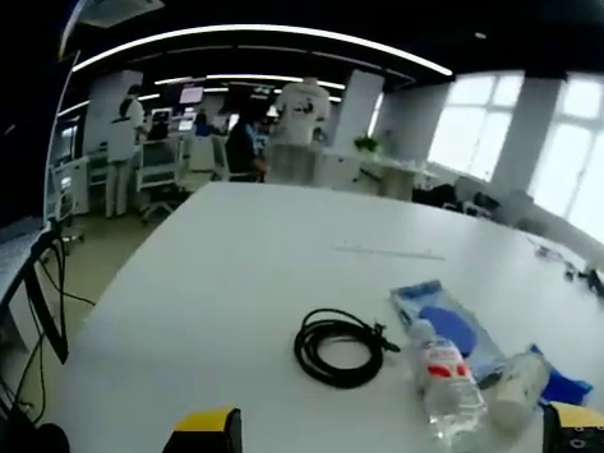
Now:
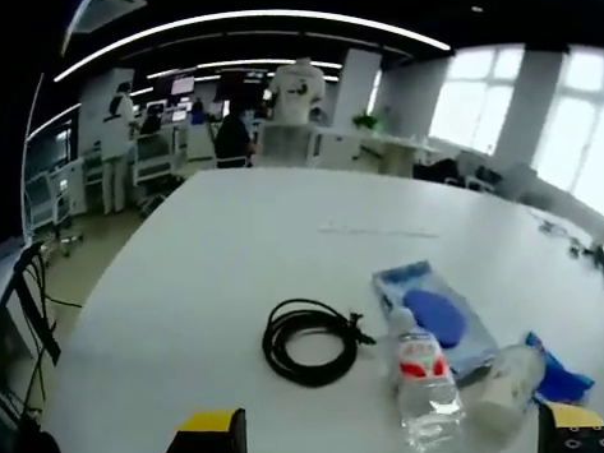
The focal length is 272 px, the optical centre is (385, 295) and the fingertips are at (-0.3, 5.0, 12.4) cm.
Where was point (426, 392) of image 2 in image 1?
[452, 391]
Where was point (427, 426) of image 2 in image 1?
[454, 421]
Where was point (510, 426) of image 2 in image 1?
[520, 424]
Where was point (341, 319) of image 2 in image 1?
[367, 329]
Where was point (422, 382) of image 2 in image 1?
[448, 381]
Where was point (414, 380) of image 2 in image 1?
[441, 380]
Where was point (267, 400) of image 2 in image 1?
[300, 399]
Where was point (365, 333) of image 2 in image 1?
[391, 341]
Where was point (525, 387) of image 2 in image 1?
[535, 388]
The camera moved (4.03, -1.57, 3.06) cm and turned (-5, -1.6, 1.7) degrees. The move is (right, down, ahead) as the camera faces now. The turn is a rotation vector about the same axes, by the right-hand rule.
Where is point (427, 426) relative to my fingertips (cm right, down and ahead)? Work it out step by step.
In image 1: (454, 421)
Lens distortion: too large to triangulate
Depth by eye ≈ 22.0 cm
Right of the camera ≈ 3.7 cm
Down from the camera ≈ 11.7 cm
From the fingertips = (right, down, depth) - fingertips = (3.7, 11.7, 22.0) - (-0.3, 5.0, 12.4) = (4.0, 6.7, 9.6) cm
Would the fingertips close on that exact spot? no
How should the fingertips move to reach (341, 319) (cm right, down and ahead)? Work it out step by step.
In image 1: (367, 329)
Lens distortion: small
Corrected for the turn = (367, 329) rotated by (5, 1.6, -1.7) degrees = (375, 305)
Shift in x = 375 - 341 = 34 px
Pixels from centre = 375 - 385 = -10 px
Depth = (focal length × move right - pixels from centre × move ahead) / shift = (272 × 4.03 - (-10) × 3.06) / 34 = (1096.16 - (-30.6)) / 34 = 1126.76 / 34 = 33.1 cm
Right of the camera = (x - centre x) × depth / focal length = (341 - 385) × 33.1 / 272 = -5.4 cm
Down from the camera = (y - centre y) × depth / focal length = (319 - 295) × 33.1 / 272 = 2.9 cm
From the fingertips = (right, down, depth) - fingertips = (-5.4, 2.9, 33.1) - (-0.3, 5.0, 12.4) = (-5.1, -2.1, 20.7) cm
Would the fingertips close on that exact spot? no
